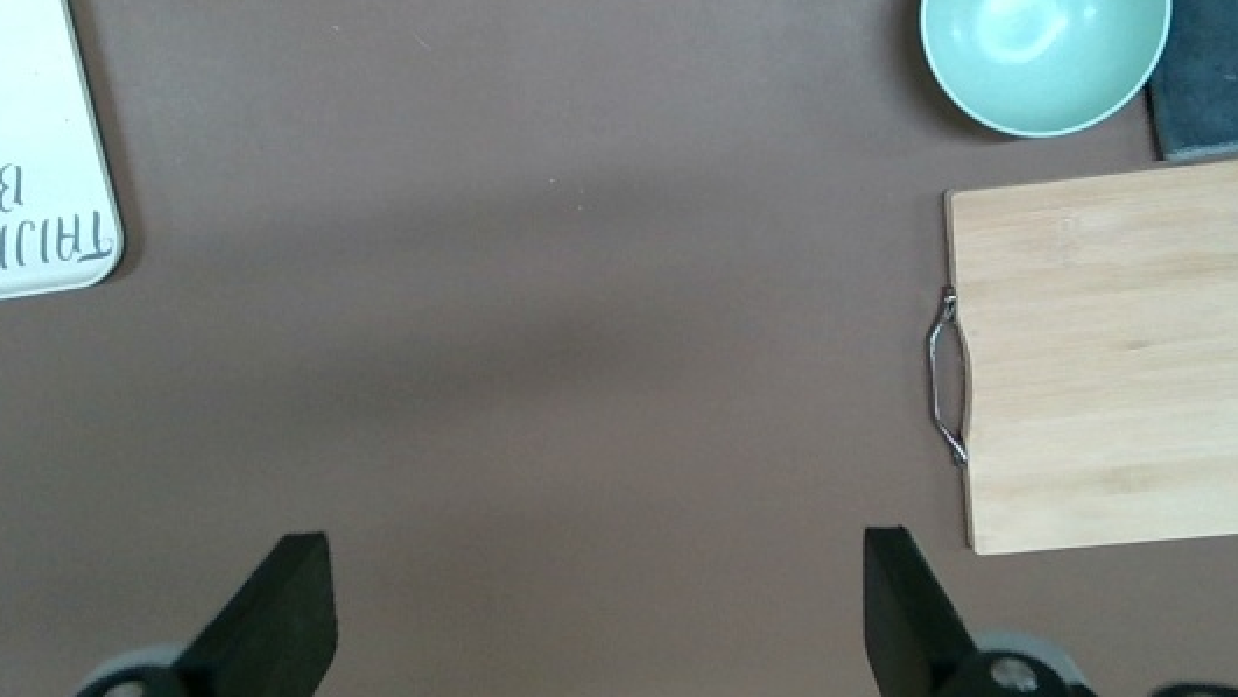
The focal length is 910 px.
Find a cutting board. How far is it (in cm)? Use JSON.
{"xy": [1164, 364], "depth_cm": 55.0}
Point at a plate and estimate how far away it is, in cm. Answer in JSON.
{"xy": [10, 182], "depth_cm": 58.2}
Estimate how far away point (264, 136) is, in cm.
57.0
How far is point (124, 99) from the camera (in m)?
0.572
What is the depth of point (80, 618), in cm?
62.6
